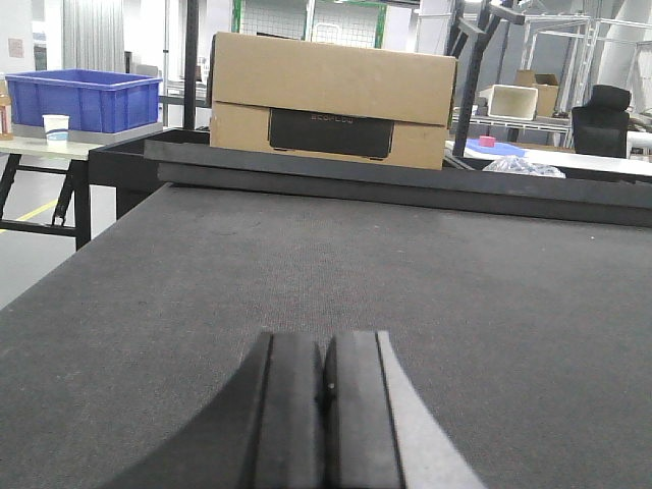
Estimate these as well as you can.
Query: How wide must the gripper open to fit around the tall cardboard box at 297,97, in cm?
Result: 20.2
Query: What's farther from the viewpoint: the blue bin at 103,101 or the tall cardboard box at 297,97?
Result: blue bin
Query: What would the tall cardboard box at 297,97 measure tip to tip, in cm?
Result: 44.0
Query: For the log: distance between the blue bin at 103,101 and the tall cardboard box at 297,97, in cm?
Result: 74.5
